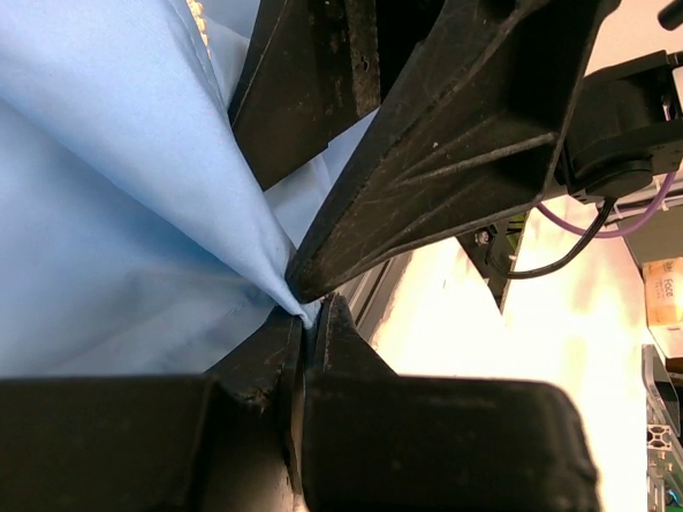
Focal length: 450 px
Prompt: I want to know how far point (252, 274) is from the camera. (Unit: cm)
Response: 11.5

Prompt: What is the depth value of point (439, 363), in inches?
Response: 11.9

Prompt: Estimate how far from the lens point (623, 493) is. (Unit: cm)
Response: 50.1

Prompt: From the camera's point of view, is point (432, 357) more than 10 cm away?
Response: yes

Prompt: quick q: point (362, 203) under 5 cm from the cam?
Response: no

